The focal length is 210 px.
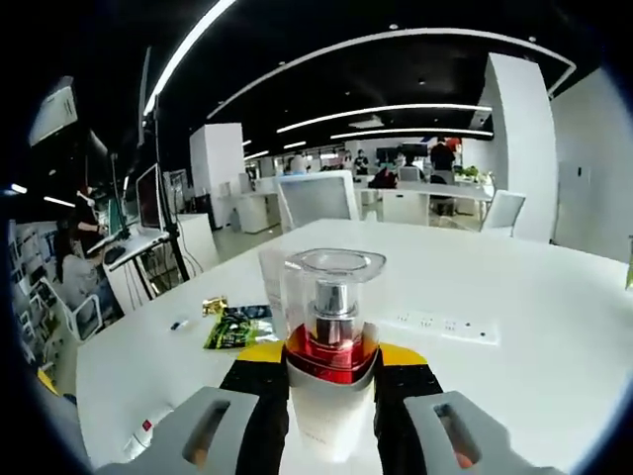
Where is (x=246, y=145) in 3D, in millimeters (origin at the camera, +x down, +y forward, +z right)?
(-2766, 4847, -2247)

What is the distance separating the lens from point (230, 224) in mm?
4113

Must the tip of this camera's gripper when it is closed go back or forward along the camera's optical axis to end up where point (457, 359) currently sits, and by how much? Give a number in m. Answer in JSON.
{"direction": "forward", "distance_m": 0.090}

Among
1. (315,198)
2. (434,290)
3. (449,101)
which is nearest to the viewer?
(434,290)

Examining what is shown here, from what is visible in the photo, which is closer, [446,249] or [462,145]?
[446,249]

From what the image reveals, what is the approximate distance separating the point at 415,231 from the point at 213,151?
4.590 m

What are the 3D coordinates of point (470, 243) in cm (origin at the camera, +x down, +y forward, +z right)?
(-1.4, 57.7, 46.1)

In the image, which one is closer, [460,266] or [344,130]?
[460,266]

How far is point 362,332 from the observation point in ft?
0.274

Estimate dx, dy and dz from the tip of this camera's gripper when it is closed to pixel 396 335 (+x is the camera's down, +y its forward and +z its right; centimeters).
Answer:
(7.8, 15.9, 8.9)

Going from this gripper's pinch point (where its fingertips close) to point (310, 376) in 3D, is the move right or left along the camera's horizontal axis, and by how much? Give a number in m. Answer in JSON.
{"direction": "left", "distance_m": 0.020}

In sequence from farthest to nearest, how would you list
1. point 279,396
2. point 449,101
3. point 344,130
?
1. point 344,130
2. point 449,101
3. point 279,396

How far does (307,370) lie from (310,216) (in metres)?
1.118

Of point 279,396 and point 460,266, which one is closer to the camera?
point 279,396

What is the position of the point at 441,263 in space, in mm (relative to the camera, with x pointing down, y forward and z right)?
(40, 482, 286)

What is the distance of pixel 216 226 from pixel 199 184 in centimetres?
112.8

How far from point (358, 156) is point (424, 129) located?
2.054 meters

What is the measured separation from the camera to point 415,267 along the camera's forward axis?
1.574 ft

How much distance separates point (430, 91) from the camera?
115.66 inches

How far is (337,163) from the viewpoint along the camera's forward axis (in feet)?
17.472

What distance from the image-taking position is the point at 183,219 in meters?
1.804

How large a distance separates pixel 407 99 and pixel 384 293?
4.807 metres

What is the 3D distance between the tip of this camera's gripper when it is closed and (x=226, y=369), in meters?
0.229

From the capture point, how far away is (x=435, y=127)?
4.428 m

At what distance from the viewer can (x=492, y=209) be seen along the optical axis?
3.346ft

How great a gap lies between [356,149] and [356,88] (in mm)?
2030

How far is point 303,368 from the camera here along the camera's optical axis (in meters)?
0.081
